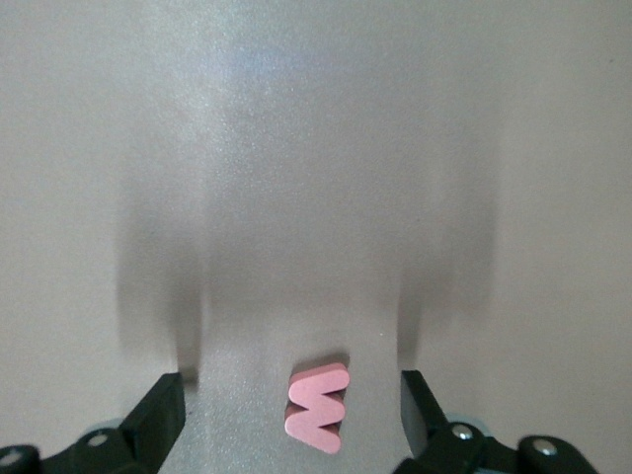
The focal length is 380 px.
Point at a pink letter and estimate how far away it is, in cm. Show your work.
Location: (318, 406)
Endpoints: (310, 445), (321, 366)
Size in pixels = √((321 − 310)² + (445 − 366)²) = 80 px
Physical size ≈ 3.2 cm
Depth = focal length × physical size ÷ size in pixels = 380 × 3.2 ÷ 80 = 15.2 cm
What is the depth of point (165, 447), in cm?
13.1
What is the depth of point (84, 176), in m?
0.147
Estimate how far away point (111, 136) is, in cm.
14.6
